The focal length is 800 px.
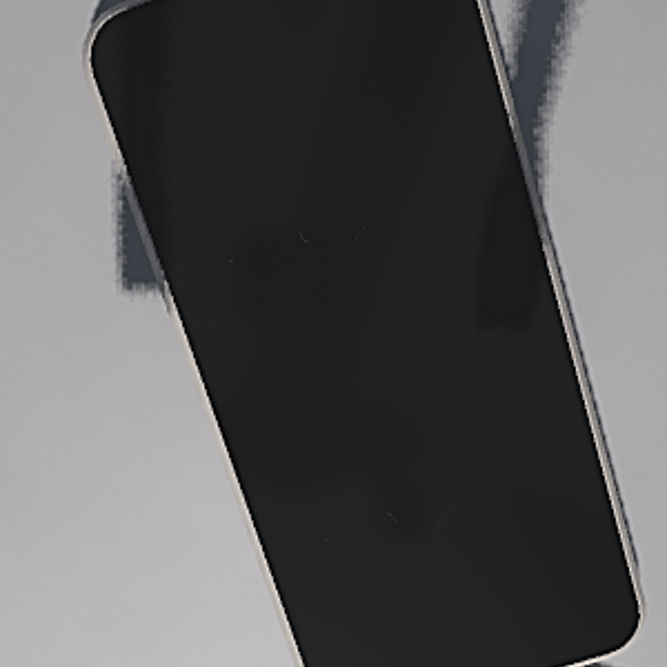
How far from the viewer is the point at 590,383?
16.6 cm

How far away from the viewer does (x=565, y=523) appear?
0.160 m

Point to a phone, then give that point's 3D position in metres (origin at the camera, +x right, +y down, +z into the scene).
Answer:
(372, 310), at (0.007, -0.004, 0.155)

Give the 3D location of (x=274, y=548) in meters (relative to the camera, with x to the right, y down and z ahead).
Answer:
(-0.012, 0.043, 0.157)

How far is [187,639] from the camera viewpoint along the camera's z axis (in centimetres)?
16.5

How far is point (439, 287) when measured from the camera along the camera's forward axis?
0.509 ft

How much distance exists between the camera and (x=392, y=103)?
0.501ft

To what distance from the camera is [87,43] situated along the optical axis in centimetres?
15.0

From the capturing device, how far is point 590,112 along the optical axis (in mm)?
163

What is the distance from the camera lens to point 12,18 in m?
0.156
